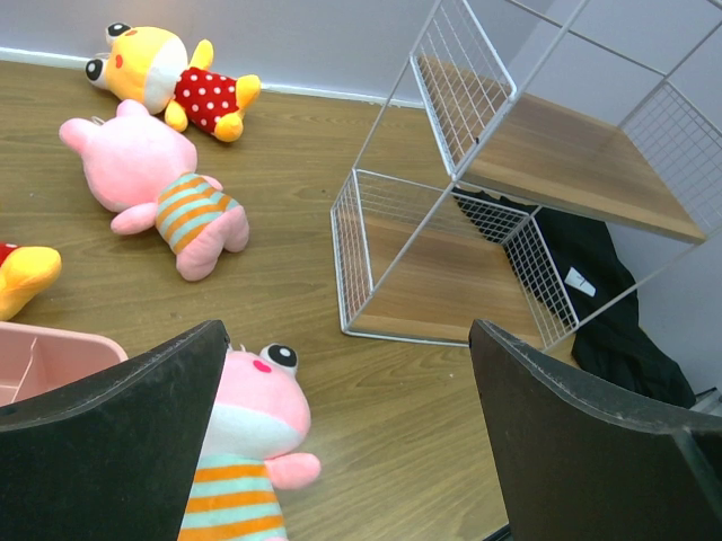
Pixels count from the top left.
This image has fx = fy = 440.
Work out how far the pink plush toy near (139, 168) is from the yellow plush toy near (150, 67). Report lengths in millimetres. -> 187 mm
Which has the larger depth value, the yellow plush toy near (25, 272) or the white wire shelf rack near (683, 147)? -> the white wire shelf rack
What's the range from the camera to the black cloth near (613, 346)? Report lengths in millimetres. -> 652 mm
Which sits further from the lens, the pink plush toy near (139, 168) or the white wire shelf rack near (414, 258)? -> the white wire shelf rack
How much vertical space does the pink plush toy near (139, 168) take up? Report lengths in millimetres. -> 86 mm
